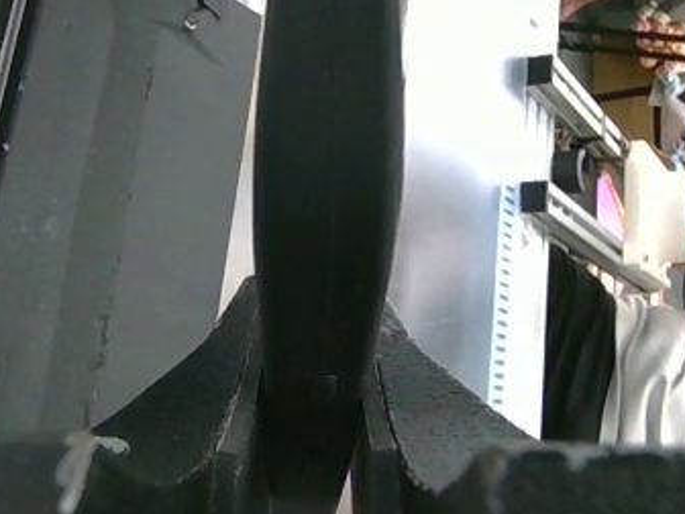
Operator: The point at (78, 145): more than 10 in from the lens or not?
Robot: yep
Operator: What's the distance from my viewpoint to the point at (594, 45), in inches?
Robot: 115.9 in
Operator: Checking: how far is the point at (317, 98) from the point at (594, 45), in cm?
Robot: 311.8 cm
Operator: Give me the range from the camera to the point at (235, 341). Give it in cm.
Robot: 11.0 cm
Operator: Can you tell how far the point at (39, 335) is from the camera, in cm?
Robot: 31.3 cm
